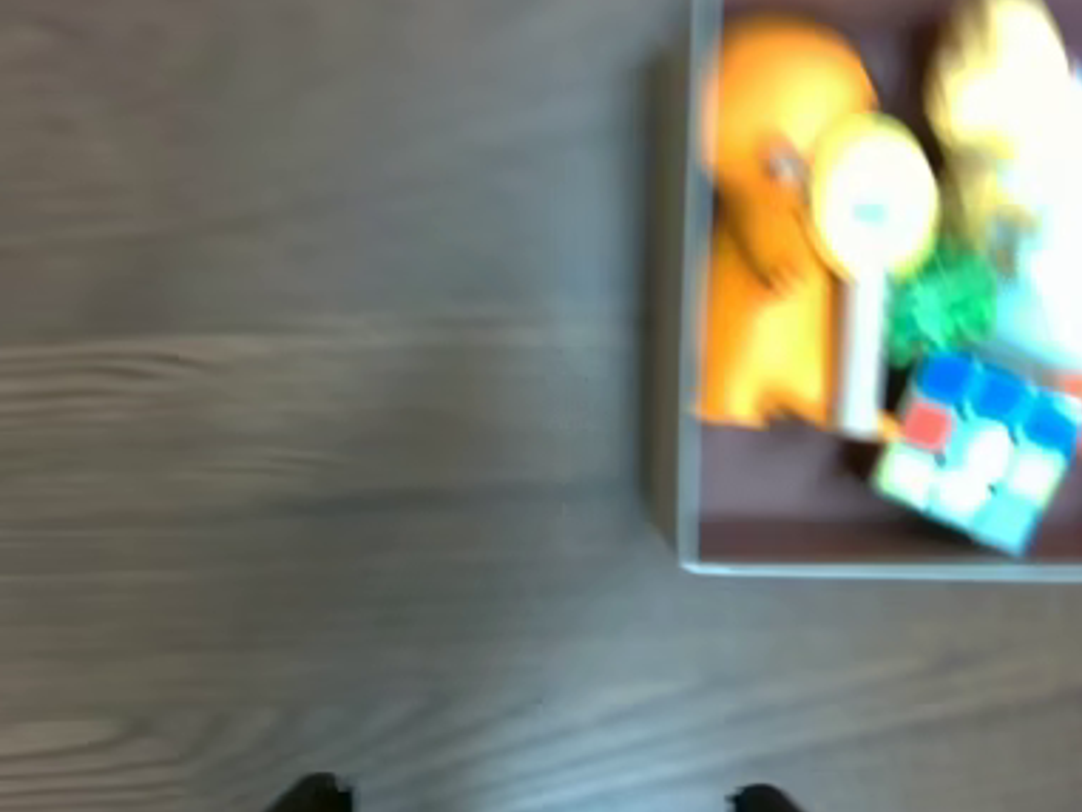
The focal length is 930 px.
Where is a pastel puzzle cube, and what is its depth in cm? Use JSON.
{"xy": [975, 464], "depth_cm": 32.2}
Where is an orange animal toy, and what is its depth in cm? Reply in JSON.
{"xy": [785, 78], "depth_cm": 30.4}
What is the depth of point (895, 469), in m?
0.33
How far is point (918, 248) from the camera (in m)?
0.31
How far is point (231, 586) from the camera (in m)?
0.39
